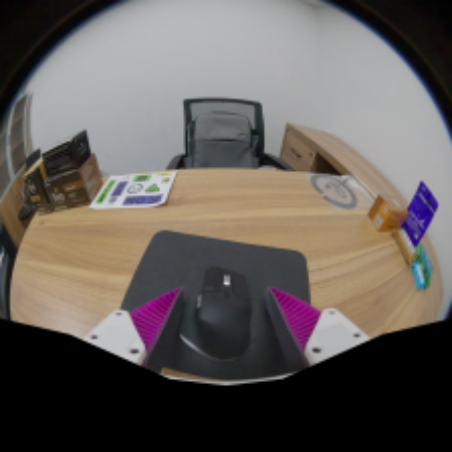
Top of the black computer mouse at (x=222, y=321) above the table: 47 millimeters
